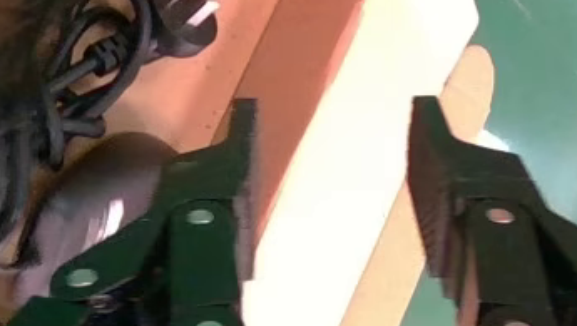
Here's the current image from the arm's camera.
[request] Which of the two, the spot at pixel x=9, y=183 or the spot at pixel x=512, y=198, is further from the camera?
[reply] the spot at pixel x=9, y=183
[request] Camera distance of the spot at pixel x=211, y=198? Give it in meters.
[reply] 0.124m
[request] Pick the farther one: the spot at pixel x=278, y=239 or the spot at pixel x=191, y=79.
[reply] the spot at pixel x=278, y=239
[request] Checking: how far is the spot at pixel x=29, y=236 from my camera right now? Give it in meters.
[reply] 0.306m
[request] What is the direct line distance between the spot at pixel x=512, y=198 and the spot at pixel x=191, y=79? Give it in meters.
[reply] 0.252m
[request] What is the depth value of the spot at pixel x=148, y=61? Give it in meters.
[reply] 0.324m
